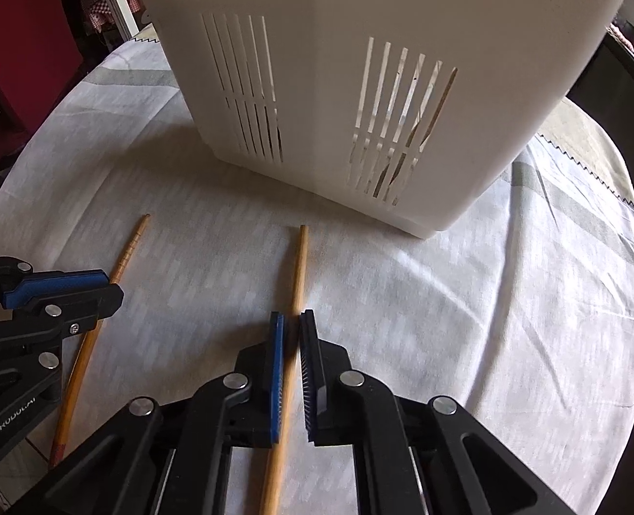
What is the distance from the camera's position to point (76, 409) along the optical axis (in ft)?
0.349

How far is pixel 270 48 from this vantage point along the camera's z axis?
0.073 metres

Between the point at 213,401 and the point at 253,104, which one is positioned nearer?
the point at 213,401

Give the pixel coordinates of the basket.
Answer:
(338, 51)

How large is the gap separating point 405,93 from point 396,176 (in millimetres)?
40

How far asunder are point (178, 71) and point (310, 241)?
0.325 feet

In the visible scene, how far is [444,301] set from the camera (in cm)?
13.5

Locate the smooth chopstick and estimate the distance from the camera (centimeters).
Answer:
(301, 260), 13.8 centimeters

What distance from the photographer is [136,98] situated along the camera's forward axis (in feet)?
0.592

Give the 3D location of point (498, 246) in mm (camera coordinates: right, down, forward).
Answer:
(103, -6, 147)

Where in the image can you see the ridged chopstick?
(131, 246)

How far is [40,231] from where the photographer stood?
14.0 centimetres

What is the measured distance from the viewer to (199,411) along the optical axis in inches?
2.57

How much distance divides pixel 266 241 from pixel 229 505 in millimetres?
131

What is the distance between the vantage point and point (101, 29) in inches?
26.75

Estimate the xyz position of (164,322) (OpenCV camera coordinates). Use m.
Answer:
(-0.072, 0.032, 0.127)

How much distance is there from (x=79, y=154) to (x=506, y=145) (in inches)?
9.98

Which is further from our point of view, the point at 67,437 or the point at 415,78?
the point at 67,437

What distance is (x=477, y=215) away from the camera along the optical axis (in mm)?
153

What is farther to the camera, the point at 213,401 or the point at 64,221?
the point at 64,221
